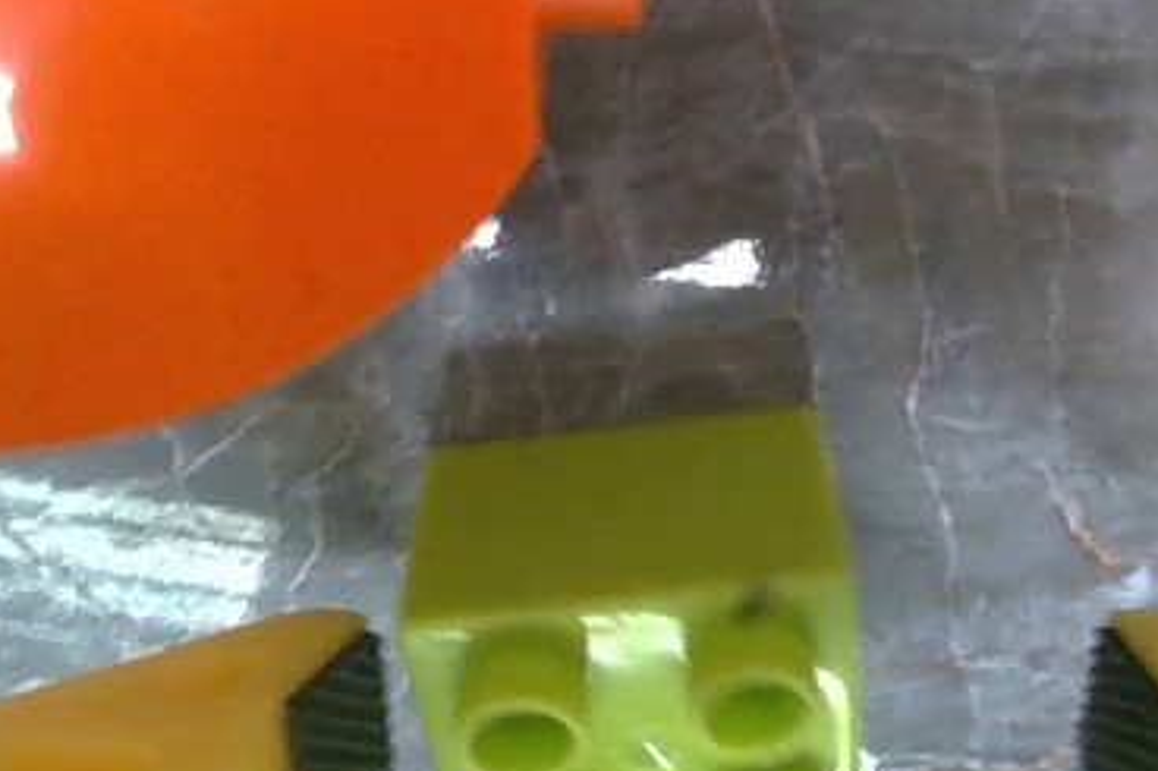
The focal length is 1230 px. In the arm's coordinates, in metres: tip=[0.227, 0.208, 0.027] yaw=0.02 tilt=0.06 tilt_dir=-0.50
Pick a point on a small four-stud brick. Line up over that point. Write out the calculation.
Small four-stud brick: at (630, 656)
Going straight down, the gripper lands at: (735, 666)
Error right in the image ≈ -0.007 m
Error up in the image ≈ 0.008 m
Image right, in the arm's axes = (cos(yaw), sin(yaw)) = (cos(0.02), sin(0.02)) = (1.000, 0.020)
Image up, in the arm's axes = (-sin(yaw), cos(yaw)) = (-0.020, 1.000)
Move = error right × image right + error up × image up = -0.007 × (1.000, 0.020) + 0.008 × (-0.020, 1.000) = (-0.007, 0.008) m
Target = tip + move = (0.227, 0.208) + (-0.007, 0.008) = (0.220, 0.216) m
Distance to move = √((-0.007)² + 0.008²) = 0.011 m
Lined up already (within 0.02 m)? 0.011 < 0.02, so yes
